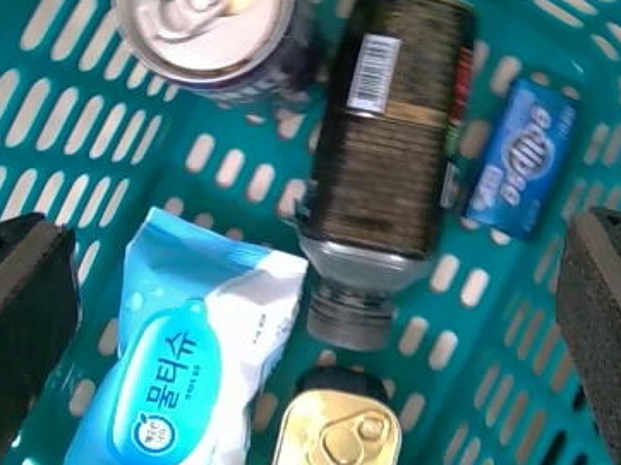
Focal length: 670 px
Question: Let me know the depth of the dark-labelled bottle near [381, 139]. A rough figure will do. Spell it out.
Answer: two hundred eighty-five millimetres

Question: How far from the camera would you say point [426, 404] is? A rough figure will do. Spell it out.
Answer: three hundred sixty-six millimetres

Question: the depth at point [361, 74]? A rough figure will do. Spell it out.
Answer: two hundred eighty-five millimetres

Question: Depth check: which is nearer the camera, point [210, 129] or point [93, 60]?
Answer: point [93, 60]

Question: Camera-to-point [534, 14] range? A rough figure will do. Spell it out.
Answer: three hundred twenty-three millimetres

